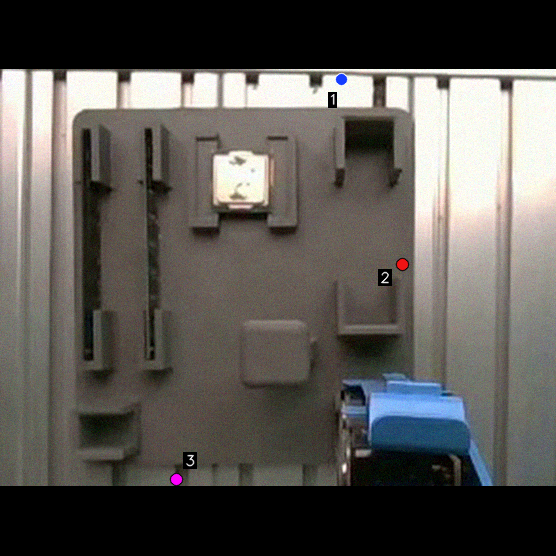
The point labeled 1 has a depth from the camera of 48.5 centimeters.
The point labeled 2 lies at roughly 46.6 centimeters from the camera.
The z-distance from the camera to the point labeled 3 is 47.1 centimeters.
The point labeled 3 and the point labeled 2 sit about 19.5 centimeters from each other.
